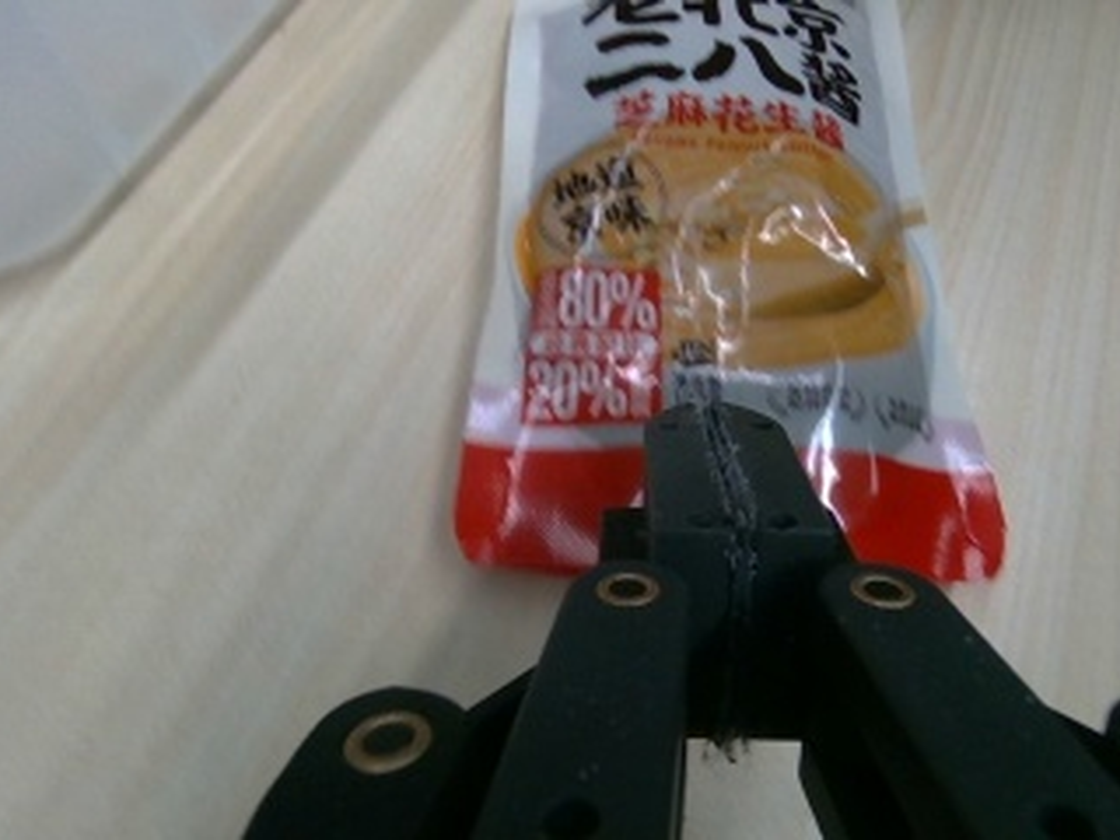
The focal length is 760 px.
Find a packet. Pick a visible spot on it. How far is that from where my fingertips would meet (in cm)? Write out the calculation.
Where the fingertips would meet: at (705, 470), depth ≈ 11.4 cm
Packet: at (719, 271), depth ≈ 13.5 cm
Forward = object depth - fingertip depth = 13.5 - 11.4 = 2.1 cm
Right of the fingertips ≈ 0.4 cm
Down from the fingertips ≈ -3.4 cm
Total distance = √(forward² + right² + down²) = √(2.1² + 0.4² + (-3.4)²) = 4.0 cm
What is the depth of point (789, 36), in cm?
15.5
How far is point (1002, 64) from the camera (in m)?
0.188
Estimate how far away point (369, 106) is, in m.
0.153
